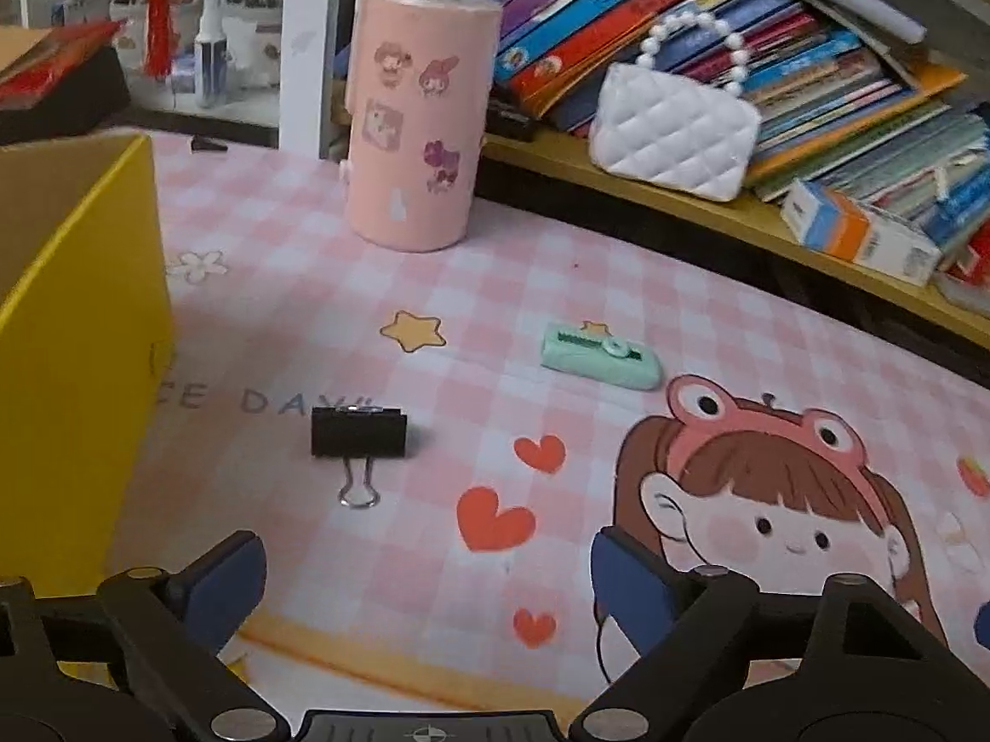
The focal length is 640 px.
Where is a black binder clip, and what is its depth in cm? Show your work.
Position in the image: (347, 434)
Edges: (359, 406), (359, 509)
Size in the image = 509 - 406 = 103 px
Physical size ≈ 4.5 cm
Distance = focal length * physical size / size in the image = 640 * 4.5 / 103 = 28.0 cm
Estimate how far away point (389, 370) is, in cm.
33.1
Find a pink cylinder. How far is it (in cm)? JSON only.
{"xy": [423, 46], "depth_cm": 32.6}
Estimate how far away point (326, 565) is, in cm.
24.3
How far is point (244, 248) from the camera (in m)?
0.40
